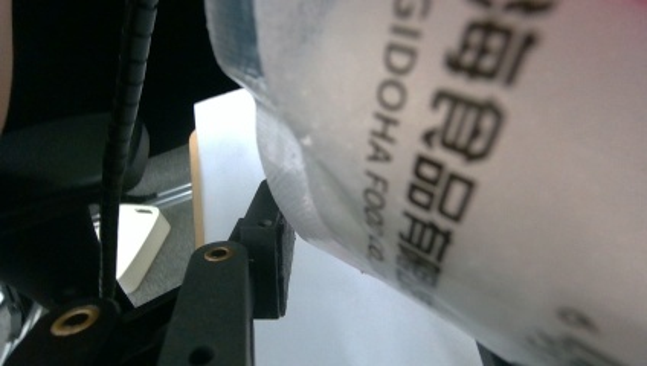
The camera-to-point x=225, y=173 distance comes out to 11.2 in.
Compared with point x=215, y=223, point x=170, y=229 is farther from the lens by 34.6 in.
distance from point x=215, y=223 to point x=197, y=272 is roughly 7.4 in
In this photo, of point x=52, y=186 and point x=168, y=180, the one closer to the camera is point x=52, y=186.
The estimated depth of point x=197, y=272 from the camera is 2.8 in.
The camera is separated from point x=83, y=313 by 2.6 in.
